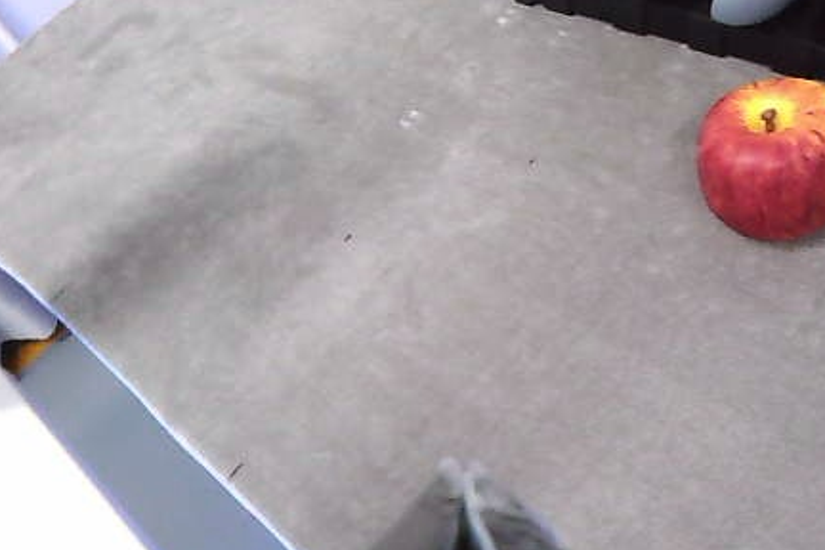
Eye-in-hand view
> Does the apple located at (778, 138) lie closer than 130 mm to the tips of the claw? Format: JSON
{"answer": false}
